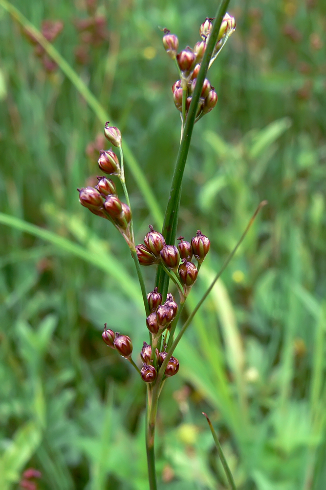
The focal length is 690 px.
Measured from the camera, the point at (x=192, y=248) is 8.5 cm away.
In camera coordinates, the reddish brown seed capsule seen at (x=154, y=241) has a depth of 8.1 cm.
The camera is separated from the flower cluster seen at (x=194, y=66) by 8.3 cm.
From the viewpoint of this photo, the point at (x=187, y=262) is 8.4 cm away.
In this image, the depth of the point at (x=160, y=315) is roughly 8.0 cm.
